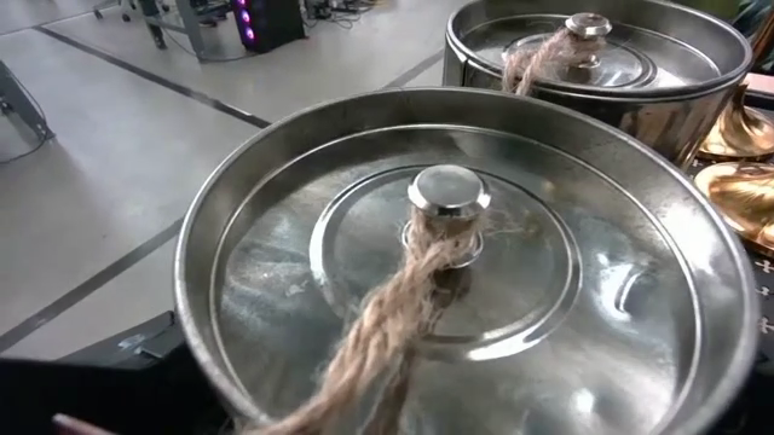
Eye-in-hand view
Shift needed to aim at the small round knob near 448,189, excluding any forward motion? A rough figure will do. Adjust 4 mm right and 30 mm up.
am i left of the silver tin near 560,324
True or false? True.
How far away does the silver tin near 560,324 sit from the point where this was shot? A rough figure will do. It's 91 mm away.
